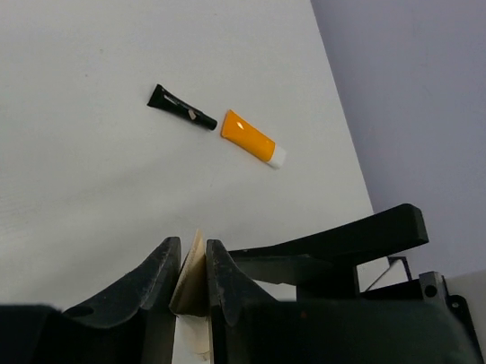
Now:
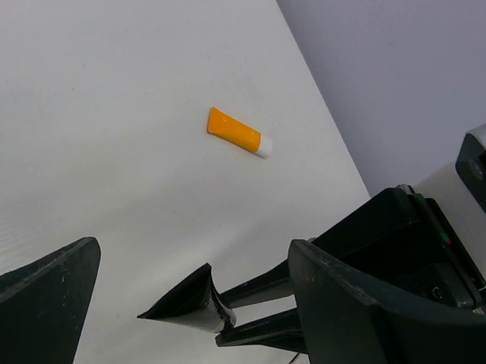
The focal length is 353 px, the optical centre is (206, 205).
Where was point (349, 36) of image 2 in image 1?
[380, 50]
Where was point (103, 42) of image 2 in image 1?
[125, 28]
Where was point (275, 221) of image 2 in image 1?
[277, 235]
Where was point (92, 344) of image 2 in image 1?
hidden
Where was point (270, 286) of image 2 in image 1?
moved
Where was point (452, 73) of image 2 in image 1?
[481, 106]
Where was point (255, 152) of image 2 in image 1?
[267, 162]
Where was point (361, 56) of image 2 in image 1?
[389, 74]
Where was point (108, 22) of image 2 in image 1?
[132, 7]
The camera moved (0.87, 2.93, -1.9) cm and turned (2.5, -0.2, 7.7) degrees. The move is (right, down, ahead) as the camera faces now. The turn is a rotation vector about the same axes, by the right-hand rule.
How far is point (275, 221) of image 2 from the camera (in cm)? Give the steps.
Match in image 1: (277, 235)
Lens distortion: small
Without the rotation = (277, 235) rotated by (-2.5, 0.2, -7.7) degrees = (283, 241)
Shift in y = 241 - 221 = 20 px
Pixels from centre = 241 - 205 = 36 px
Depth = (focal length × move down - pixels from centre × move ahead) / shift = (353 × 2.93 - 36 × (-1.9)) / 20 = (1034.29 - (-68.4)) / 20 = 1102.69 / 20 = 55.1 cm
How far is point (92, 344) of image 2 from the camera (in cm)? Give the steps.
Match in image 1: hidden, so can't triangulate
Estimated depth ≈ 35.5 cm
